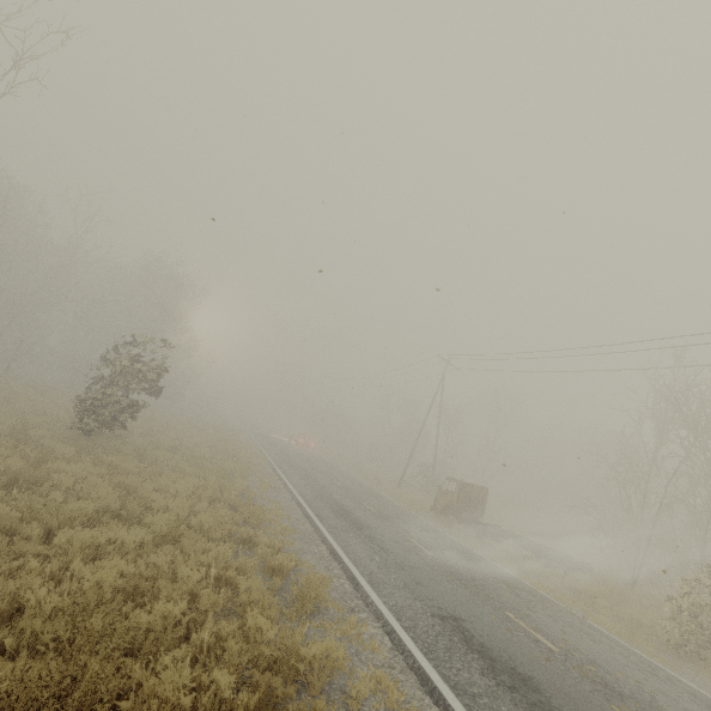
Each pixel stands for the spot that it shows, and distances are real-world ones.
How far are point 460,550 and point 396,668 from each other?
32.5 feet

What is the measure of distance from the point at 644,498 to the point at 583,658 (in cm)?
1379

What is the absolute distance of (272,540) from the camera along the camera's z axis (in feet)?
31.2

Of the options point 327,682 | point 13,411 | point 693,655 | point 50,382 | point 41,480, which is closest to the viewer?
point 327,682

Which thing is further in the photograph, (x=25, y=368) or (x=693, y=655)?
(x=25, y=368)

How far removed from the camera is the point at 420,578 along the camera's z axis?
10.1 meters

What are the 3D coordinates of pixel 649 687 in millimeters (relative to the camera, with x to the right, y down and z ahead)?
(5798, 6585, 7600)

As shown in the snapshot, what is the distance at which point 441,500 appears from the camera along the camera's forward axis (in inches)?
864

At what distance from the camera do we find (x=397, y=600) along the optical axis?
837 cm

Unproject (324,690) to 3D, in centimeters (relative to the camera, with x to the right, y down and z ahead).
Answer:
(-42, 455, 512)

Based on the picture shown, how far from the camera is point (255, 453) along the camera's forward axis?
27.4 metres

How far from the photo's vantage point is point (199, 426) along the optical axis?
101ft

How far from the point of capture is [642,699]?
6.97 meters

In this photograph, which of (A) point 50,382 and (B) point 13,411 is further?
(A) point 50,382

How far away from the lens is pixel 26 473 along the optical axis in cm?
853

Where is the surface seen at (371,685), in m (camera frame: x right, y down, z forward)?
(0.21, 4.32, 4.95)

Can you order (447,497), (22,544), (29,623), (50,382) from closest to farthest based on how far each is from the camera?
(29,623)
(22,544)
(447,497)
(50,382)

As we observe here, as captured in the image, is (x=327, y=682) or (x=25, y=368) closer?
(x=327, y=682)

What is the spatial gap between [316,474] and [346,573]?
14.9 meters

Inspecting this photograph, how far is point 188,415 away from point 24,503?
106 feet
